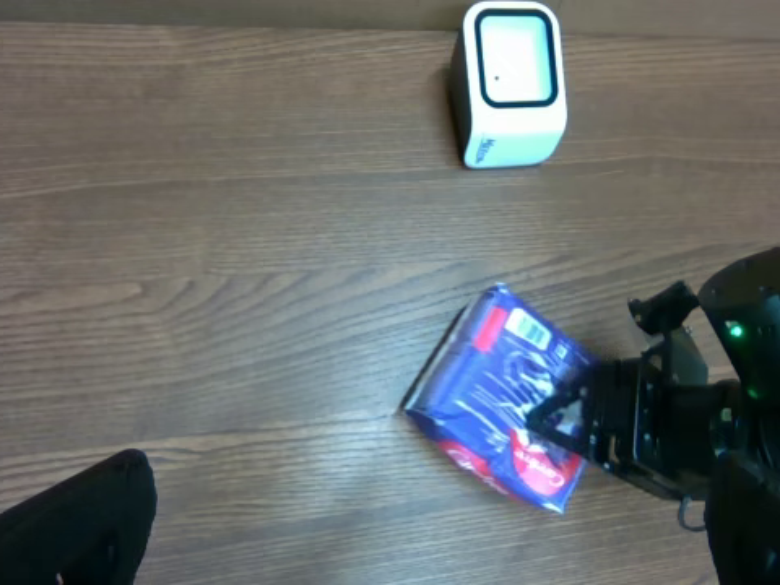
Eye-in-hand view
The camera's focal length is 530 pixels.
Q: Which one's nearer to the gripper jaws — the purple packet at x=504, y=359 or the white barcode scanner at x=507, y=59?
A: Pretty sure it's the purple packet.
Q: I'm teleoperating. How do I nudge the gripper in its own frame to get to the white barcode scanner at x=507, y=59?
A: You'd move 2.9 inches to the right, 2.1 inches up and 16.6 inches forward.
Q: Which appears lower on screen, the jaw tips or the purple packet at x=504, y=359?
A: The jaw tips are lower in the camera image.
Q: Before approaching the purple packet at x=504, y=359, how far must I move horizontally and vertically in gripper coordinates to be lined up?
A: The alignment correction needed for the purple packet at x=504, y=359 in the gripper frame is 2.4 inches to the right and 5.5 inches down.
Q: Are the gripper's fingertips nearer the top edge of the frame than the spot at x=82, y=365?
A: No.
